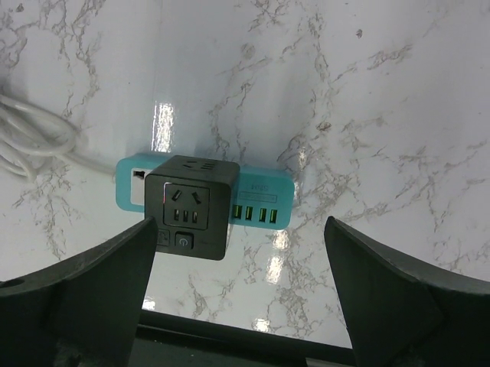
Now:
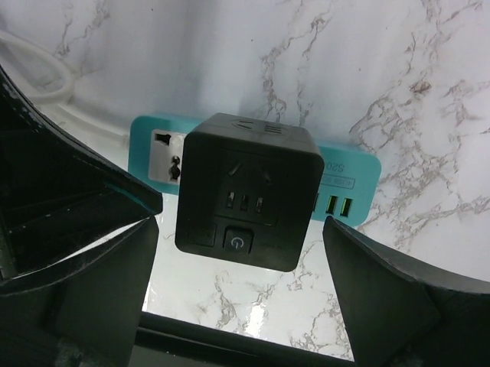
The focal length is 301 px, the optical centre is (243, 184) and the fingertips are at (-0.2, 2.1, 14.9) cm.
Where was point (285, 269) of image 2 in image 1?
[216, 258]
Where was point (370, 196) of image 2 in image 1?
[289, 207]
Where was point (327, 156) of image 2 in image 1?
[255, 180]
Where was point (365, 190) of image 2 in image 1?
[285, 203]
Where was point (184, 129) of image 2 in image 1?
[153, 167]
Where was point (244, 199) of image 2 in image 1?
[185, 214]
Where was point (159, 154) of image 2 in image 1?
[137, 185]
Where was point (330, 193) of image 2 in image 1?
[260, 206]
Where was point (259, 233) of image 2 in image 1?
[197, 235]
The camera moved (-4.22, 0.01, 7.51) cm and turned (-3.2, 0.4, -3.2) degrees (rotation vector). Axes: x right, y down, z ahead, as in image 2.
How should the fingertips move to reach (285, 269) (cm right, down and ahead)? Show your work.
Match in image 1: (216, 258)
Lens distortion: small
With the camera's turn undone = (216, 258) rotated by (3.2, -0.4, 3.2) degrees = (211, 239)
Shift in x = 211 - 285 = -74 px
Pixels from centre = 211 - 243 = -32 px
Depth = (focal length * move right - pixels from centre * move ahead) / shift = (301 * (-4.22) - (-32) * 7.51) / (-74) = (-1270.22 - (-240.32)) / (-74) = -1029.9 / (-74) = 13.9 cm
Right of the camera = (x - centre x) * depth / focal length = (285 - 243) * 13.9 / 301 = 1.9 cm
Down from the camera = (y - centre y) * depth / focal length = (269 - 184) * 13.9 / 301 = 3.9 cm
Offset = (right, down, depth) - fingertips = (1.9, 3.9, 13.9) - (-0.2, 2.1, 14.9) = (2.1, 1.8, -1.0) cm
If I closed now, would that point be between the fingertips? maybe
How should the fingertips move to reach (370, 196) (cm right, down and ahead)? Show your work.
Match in image 1: (289, 207)
Lens distortion: small
With the camera's turn undone = (289, 207) rotated by (3.2, -0.4, 3.2) degrees = (286, 193)
Shift in x = 286 - 370 = -84 px
Pixels from centre = 286 - 243 = 43 px
Depth = (focal length * move right - pixels from centre * move ahead) / shift = (301 * (-4.22) - 43 * 7.51) / (-84) = (-1270.22 - 322.93) / (-84) = -1593.15 / (-84) = 19.0 cm
Right of the camera = (x - centre x) * depth / focal length = (370 - 243) * 19.0 / 301 = 8.0 cm
Down from the camera = (y - centre y) * depth / focal length = (196 - 184) * 19.0 / 301 = 0.8 cm
Offset = (right, down, depth) - fingertips = (8.0, 0.8, 19.0) - (-0.2, 2.1, 14.9) = (8.2, -1.3, 4.1) cm
If I closed now, would that point be between the fingertips? no
